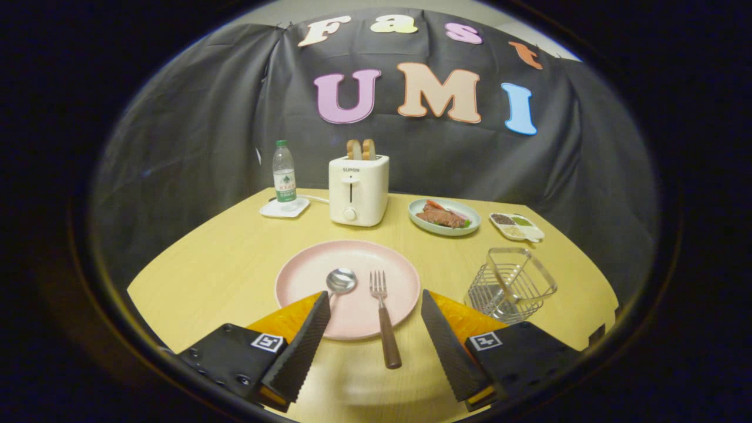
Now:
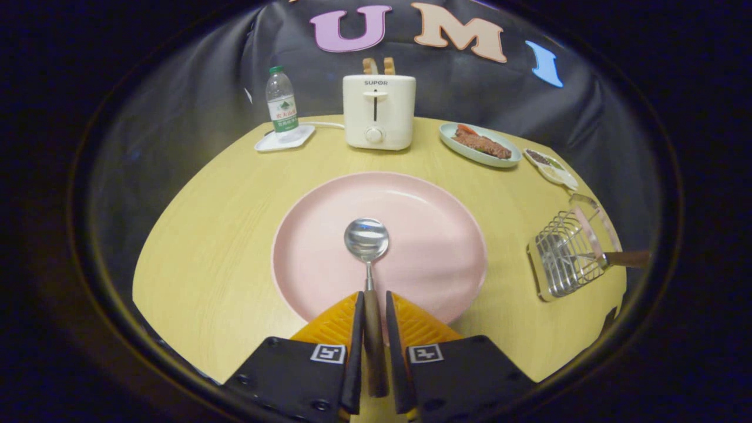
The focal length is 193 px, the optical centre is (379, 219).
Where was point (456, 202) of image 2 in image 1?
[398, 265]
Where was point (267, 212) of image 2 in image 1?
[264, 263]
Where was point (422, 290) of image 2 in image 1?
[361, 324]
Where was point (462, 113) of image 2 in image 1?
[437, 183]
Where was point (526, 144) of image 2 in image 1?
[494, 208]
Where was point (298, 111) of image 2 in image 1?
[297, 185]
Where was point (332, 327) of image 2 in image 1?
[285, 322]
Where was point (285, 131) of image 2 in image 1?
[285, 202]
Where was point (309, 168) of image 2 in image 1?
[299, 235]
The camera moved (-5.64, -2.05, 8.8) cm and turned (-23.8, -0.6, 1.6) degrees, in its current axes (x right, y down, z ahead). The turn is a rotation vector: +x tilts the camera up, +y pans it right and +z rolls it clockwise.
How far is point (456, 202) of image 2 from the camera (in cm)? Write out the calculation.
Same point in image 1: (398, 265)
Lens distortion: too large to triangulate
Depth by eye ≈ 21.3 cm
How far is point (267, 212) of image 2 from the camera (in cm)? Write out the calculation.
Same point in image 1: (264, 263)
Lens distortion: too large to triangulate
Depth by eye ≈ 23.7 cm
